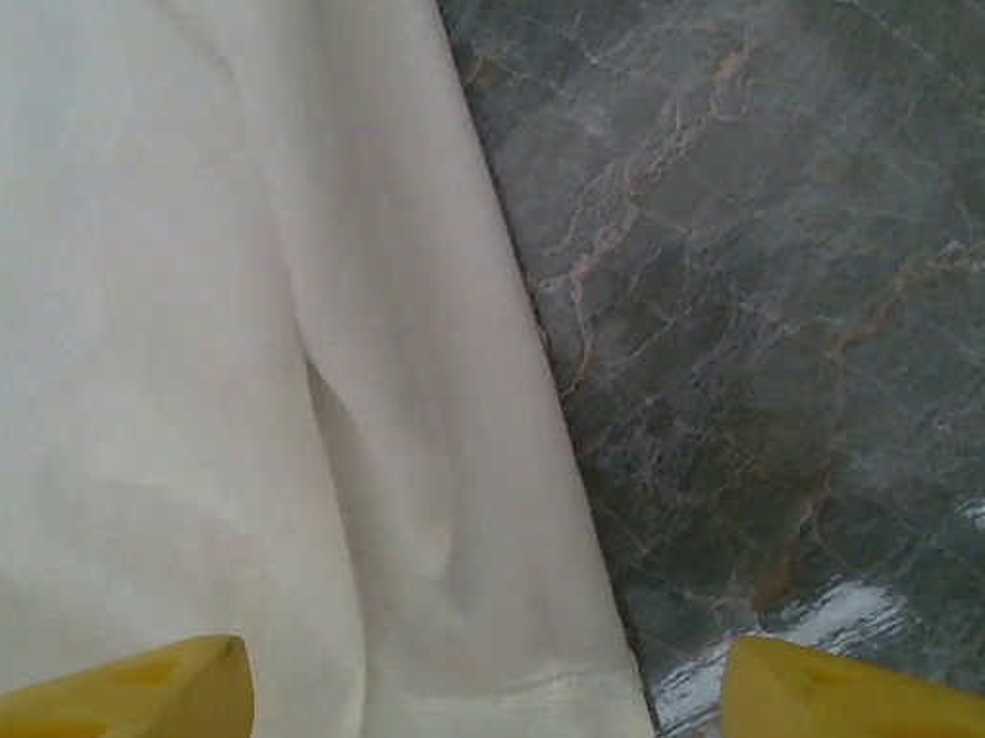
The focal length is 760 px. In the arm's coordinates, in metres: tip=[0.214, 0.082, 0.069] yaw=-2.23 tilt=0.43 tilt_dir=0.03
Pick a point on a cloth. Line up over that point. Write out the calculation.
Cloth: pixel (203, 374)
Spot straight below the gripper: (567, 535)
Gap right in the image ≈ -0.078 m
Gap up in the image ≈ 0.031 m
Image right, in the arm's axes = (cos(yaw), sin(yaw)) = (cos(-2.23), sin(-2.23)) = (-0.612, -0.790)
Image up, in the arm's axes = (-sin(yaw), cos(yaw)) = (0.790, -0.612)
Move = gap right * image right + gap up * image up = -0.078 * (-0.612, -0.790) + 0.031 * (0.790, -0.612) = (0.072, 0.043) m
Goal = tip + move = (0.214, 0.082) + (0.072, 0.043) = (0.286, 0.125) m
Distance to move = sqrt(0.072^2 + 0.043^2) = 0.084 m
Lined up before moving (within 0.02 m)? 0.084 >= 0.02, so no
